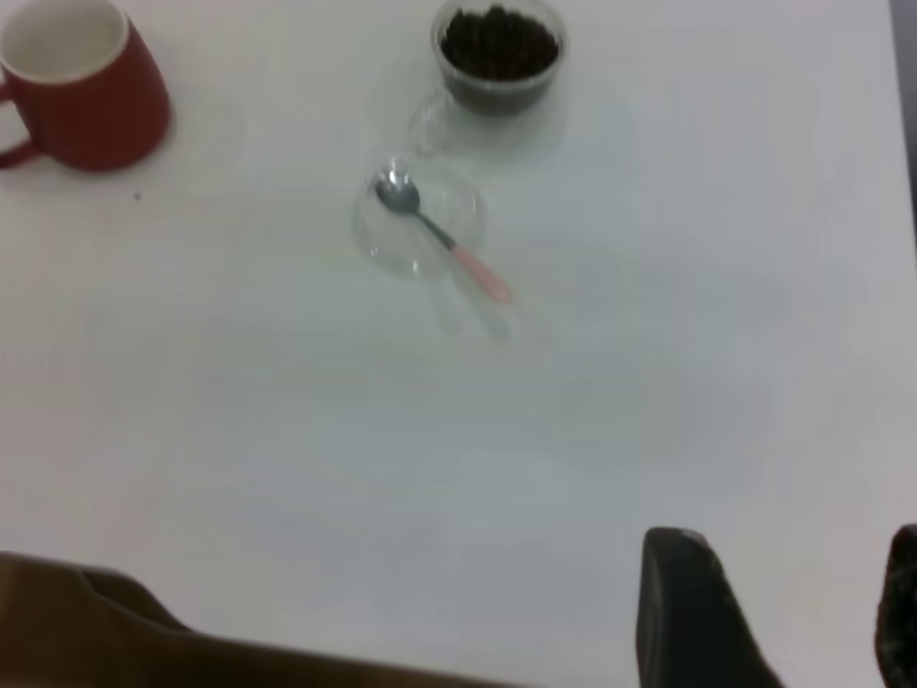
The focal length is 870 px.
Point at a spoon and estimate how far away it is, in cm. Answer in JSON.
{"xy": [396, 189], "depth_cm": 57.3}
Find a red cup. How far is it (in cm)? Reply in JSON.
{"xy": [83, 85], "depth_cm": 51.7}
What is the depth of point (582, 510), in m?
0.49
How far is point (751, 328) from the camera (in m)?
0.54
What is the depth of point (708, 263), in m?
0.56
